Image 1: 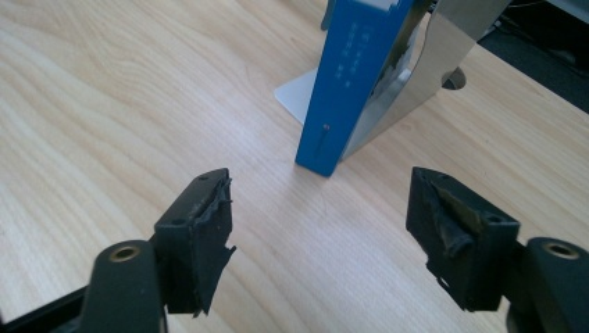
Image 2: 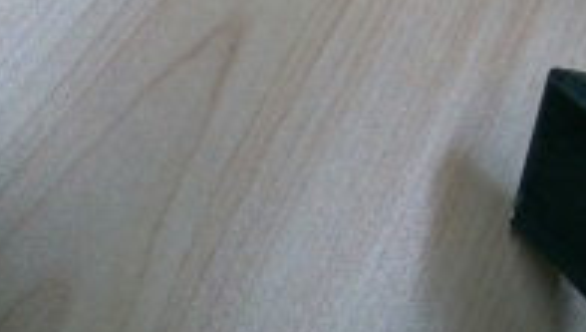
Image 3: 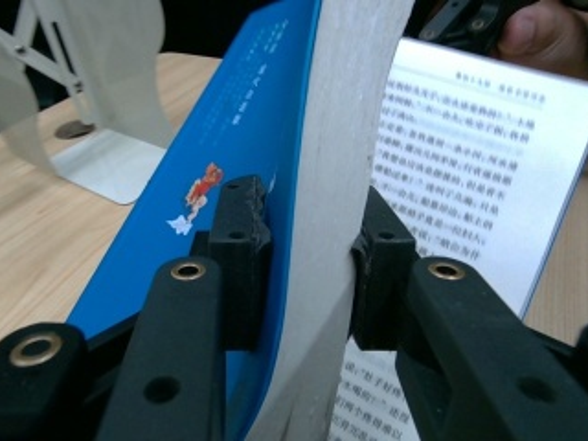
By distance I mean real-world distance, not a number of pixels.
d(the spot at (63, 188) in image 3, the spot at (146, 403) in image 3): 36.7 cm.
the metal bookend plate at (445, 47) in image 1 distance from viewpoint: 20.8 cm.
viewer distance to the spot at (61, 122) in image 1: 20.3 cm.
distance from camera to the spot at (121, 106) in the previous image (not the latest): 10.0 cm.
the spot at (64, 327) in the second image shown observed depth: 8.9 cm.
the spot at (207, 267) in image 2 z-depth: 9.5 cm.
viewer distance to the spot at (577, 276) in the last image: 26.5 cm.
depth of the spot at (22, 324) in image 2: 8.8 cm.
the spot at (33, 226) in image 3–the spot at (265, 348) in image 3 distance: 31.2 cm.
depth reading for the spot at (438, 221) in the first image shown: 8.2 cm.
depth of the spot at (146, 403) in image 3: 4.7 cm.
